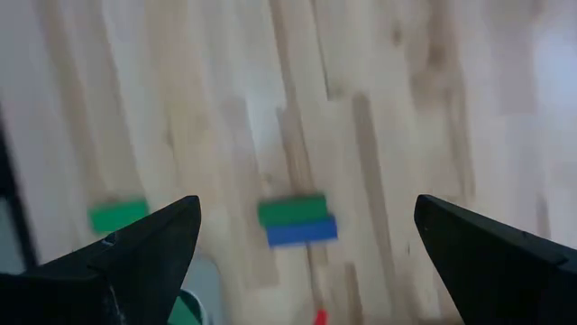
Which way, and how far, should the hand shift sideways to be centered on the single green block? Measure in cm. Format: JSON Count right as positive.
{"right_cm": -19.6}
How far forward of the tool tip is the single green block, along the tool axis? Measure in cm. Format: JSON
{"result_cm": 18.2}
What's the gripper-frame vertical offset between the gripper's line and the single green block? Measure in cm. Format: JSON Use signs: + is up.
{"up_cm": -11.5}
